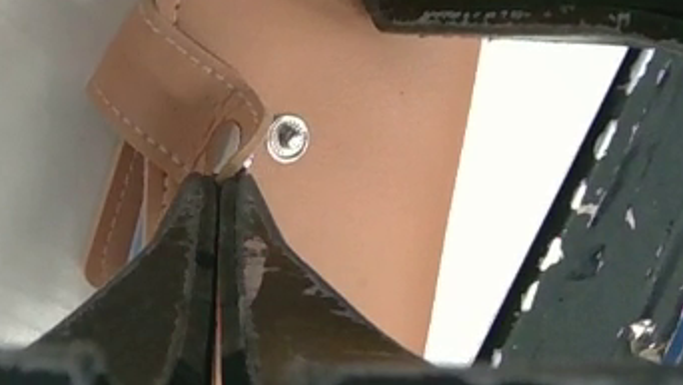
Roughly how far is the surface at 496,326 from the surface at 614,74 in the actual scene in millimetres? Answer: 73 millimeters
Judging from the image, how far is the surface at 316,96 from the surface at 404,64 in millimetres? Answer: 22 millimeters
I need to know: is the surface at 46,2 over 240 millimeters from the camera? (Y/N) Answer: N
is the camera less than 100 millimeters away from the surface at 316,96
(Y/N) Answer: N
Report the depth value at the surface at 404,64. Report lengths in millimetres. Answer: 175 millimeters
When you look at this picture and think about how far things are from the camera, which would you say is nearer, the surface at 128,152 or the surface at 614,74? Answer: The surface at 128,152
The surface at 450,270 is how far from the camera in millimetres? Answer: 220 millimeters
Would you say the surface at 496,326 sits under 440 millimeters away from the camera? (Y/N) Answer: Y
